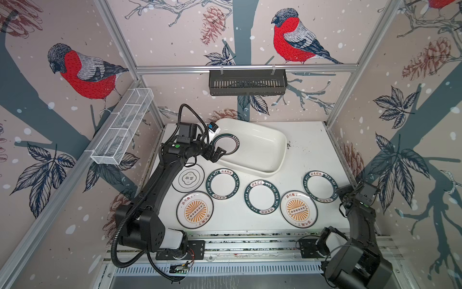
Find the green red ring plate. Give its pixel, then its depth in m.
(235, 138), 1.130 m
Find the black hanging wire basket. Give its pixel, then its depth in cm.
(221, 81), 96.2 cm
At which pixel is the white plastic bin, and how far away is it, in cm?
(262, 152), 106.6 cm
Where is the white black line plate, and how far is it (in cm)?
(189, 179), 96.4 cm
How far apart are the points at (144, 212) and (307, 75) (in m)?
1.011
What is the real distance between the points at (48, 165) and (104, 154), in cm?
17.1
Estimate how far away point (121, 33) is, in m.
0.819
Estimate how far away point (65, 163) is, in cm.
58.7
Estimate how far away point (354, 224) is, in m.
0.536
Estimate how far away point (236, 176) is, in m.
0.961
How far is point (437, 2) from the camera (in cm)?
57.0
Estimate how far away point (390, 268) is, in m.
0.396
